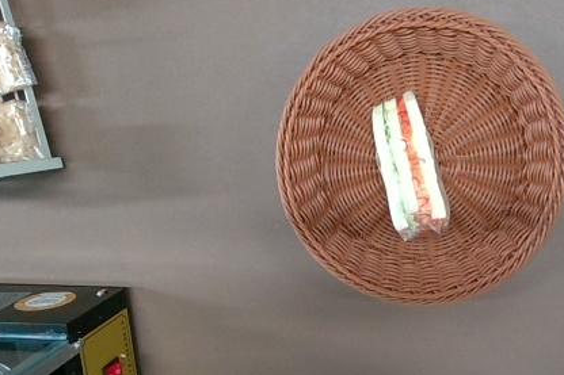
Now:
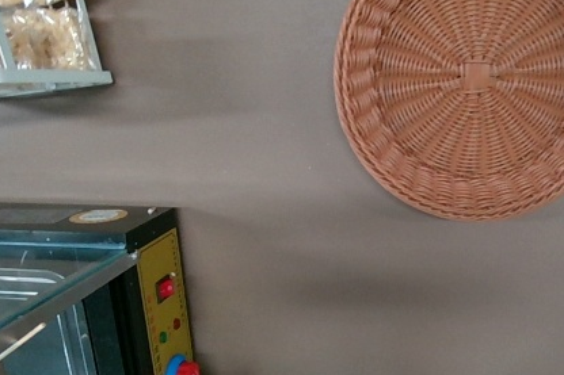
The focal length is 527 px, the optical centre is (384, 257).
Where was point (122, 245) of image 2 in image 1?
[64, 336]
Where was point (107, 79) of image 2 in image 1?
[57, 164]
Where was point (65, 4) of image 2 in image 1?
[15, 96]
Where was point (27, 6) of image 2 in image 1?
out of view
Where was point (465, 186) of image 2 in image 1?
[413, 268]
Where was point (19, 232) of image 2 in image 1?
out of view
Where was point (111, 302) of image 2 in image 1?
out of view
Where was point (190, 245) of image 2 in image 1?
[142, 324]
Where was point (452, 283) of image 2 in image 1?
[404, 361]
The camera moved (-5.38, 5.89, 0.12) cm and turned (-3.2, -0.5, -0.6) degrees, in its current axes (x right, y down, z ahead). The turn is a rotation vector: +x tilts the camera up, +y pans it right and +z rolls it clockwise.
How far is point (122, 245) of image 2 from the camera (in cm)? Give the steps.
Same point in image 1: (64, 336)
Lens distortion: small
Without the rotation = (64, 336) rotated by (3.2, 0.5, 0.6) degrees = (72, 303)
Disparity in y = 303 - 245 = 58 px
Pixels from centre = 303 - 257 = 46 px
Depth = (focal length * move down - pixels from centre * move ahead) / disparity = (527 * 5.89 - 46 * 0.12) / 58 = (3104.03 - 5.52) / 58 = 3098.51 / 58 = 53.4 cm
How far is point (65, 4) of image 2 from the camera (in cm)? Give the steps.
Same point in image 1: (15, 96)
Lens distortion: small
Without the rotation = (15, 96) rotated by (3.2, 0.5, 0.6) degrees = (17, 60)
Disparity in y = 60 - 4 = 56 px
Pixels from centre = 60 - 257 = -197 px
Depth = (focal length * move down - pixels from centre * move ahead) / disparity = (527 * 5.89 - (-197) * 0.12) / 56 = (3104.03 - (-23.64)) / 56 = 3127.67 / 56 = 55.9 cm
